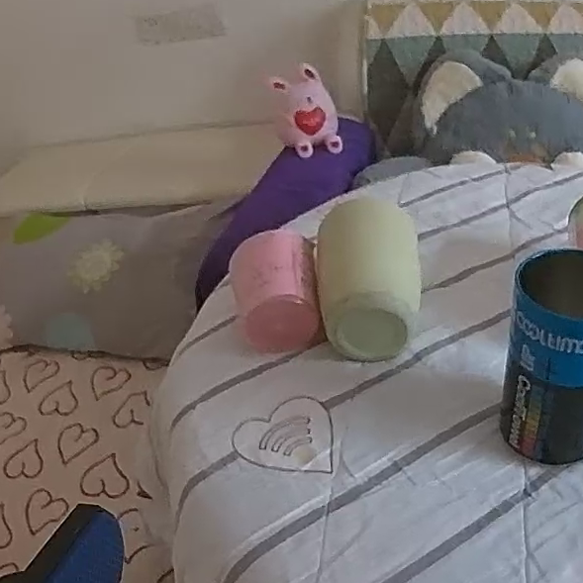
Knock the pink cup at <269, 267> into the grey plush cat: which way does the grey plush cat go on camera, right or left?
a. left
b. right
b. right
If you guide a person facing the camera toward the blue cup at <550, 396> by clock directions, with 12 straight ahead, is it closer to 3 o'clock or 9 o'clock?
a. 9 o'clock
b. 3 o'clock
a. 9 o'clock
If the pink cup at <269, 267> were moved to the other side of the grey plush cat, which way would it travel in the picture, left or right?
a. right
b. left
a. right
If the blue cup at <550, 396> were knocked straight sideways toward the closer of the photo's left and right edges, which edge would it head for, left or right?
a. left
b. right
b. right
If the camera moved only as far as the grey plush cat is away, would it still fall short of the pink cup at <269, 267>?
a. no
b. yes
a. no
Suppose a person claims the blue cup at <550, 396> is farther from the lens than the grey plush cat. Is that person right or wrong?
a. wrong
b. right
a. wrong
